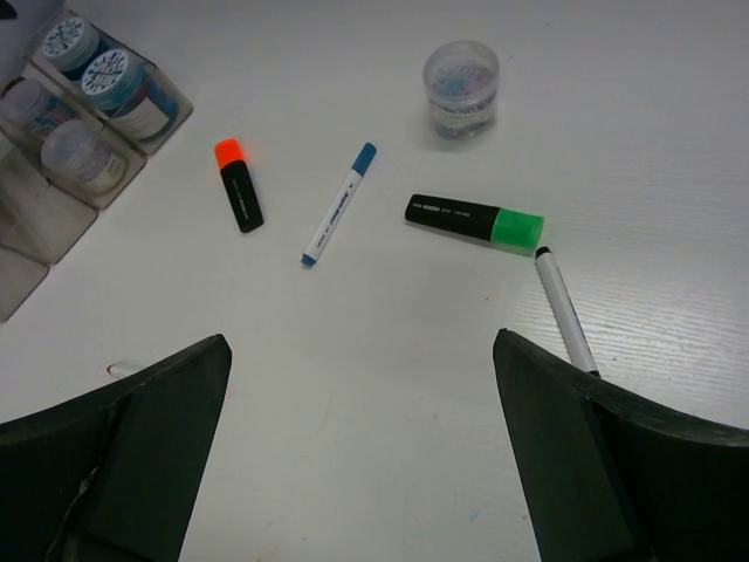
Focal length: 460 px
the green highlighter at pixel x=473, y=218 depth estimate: 34.4 centimetres
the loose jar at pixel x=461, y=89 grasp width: 5.5 centimetres
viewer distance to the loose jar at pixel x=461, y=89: 35.7 centimetres
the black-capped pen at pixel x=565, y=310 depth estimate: 31.1 centimetres
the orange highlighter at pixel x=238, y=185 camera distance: 43.1 centimetres
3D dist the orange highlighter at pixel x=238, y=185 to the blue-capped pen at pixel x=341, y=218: 10.9 centimetres
